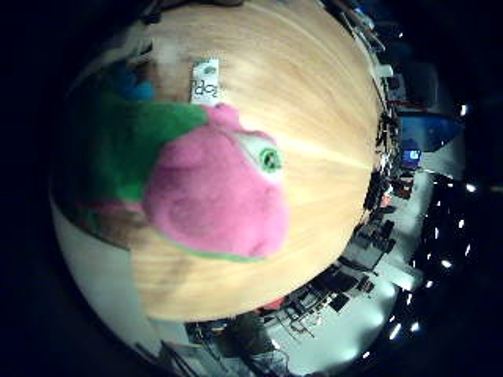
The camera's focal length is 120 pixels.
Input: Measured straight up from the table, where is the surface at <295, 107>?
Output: 0.0 centimeters
